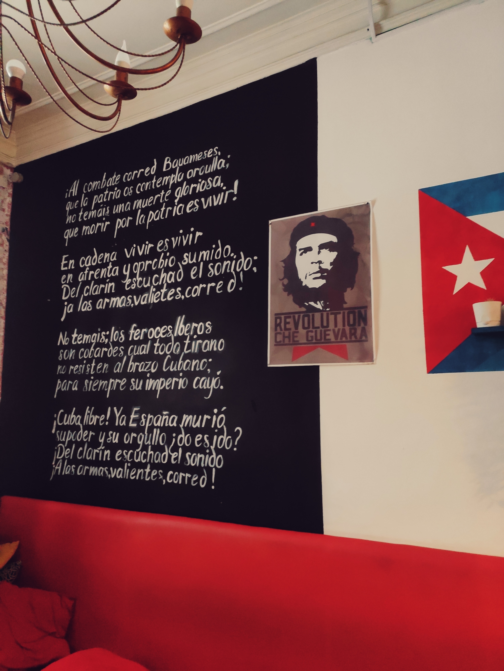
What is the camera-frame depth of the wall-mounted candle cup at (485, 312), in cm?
149.4
